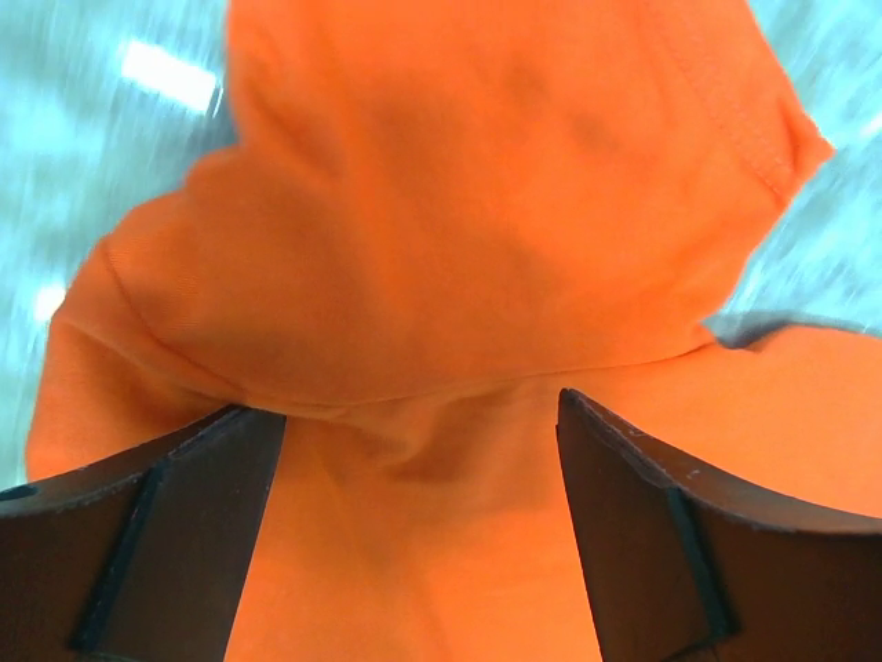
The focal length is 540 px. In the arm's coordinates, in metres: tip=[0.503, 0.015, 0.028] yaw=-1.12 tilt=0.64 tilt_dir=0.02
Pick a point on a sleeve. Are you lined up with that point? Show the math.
Sleeve: at (454, 248)
Going straight down, the gripper lands at: (411, 388)
Offset right in the image: about 0.013 m
Offset up in the image: about 0.039 m
Image right, in the arm's axes = (cos(yaw), sin(yaw)) = (cos(-1.12), sin(-1.12)) = (0.436, -0.900)
Image up, in the arm's axes = (-sin(yaw), cos(yaw)) = (0.900, 0.436)
Move = offset right * image right + offset up * image up = 0.013 * (0.436, -0.900) + 0.039 * (0.900, 0.436) = (0.041, 0.005) m
Goal = tip + move = (0.503, 0.015) + (0.041, 0.005) = (0.544, 0.020) m
Distance to move = sqrt(0.041^2 + 0.005^2) = 0.041 m
Lined up (within 0.02 m)? 0.041 >= 0.02, so no
